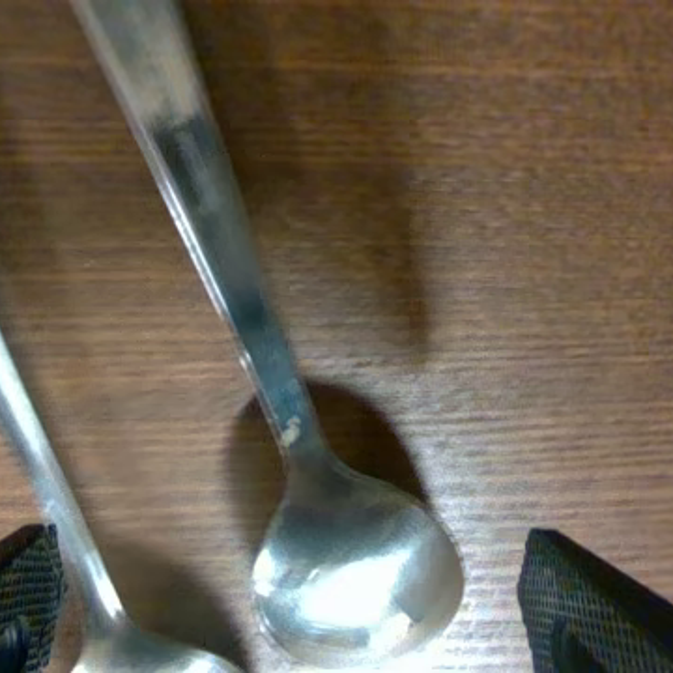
- please estimate depth for the metal spoon handle at (133, 28)
- 3.8 inches.
- Which way should you move, and how far in each direction, so you point directly at the metal spoon handle at (133, 28)?
- Left by 1.0 inches; up by 3.0 inches.
